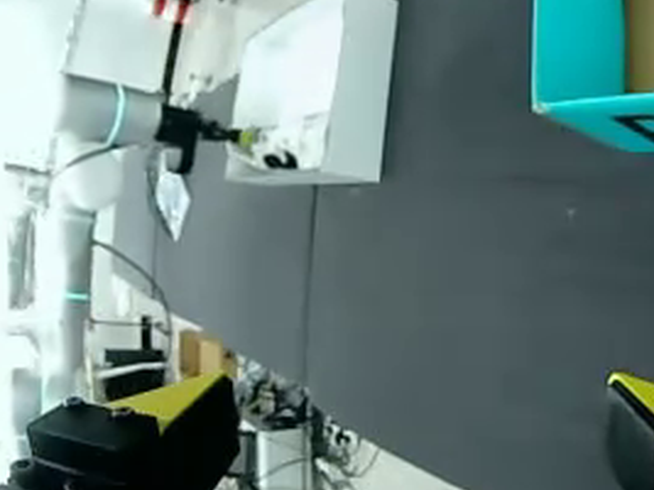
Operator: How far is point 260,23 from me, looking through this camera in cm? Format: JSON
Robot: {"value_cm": 326.9}
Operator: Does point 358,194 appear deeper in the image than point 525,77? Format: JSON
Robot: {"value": true}
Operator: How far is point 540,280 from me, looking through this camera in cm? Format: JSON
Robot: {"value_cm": 51.4}
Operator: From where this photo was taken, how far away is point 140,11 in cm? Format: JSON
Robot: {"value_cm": 450.3}
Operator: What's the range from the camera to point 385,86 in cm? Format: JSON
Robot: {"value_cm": 74.7}
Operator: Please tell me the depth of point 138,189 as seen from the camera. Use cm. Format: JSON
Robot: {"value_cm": 233.3}
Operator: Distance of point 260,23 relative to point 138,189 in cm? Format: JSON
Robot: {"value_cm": 159.9}
